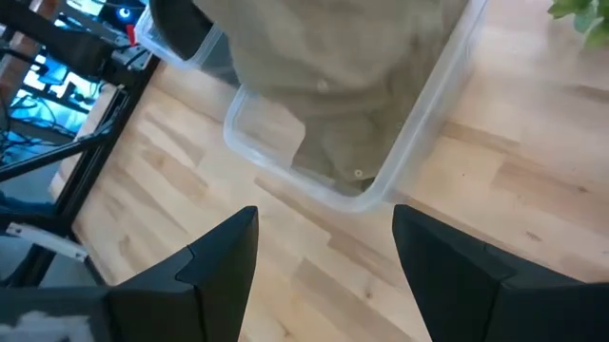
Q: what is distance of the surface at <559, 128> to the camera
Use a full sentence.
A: Measured from the camera, the surface at <559, 128> is 30.3 cm away.
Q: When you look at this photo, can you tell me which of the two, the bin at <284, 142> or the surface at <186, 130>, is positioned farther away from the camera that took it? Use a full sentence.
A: Given the bin at <284, 142> and the surface at <186, 130>, the farther one from the lens is the surface at <186, 130>.
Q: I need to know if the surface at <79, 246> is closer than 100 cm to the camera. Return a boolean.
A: true
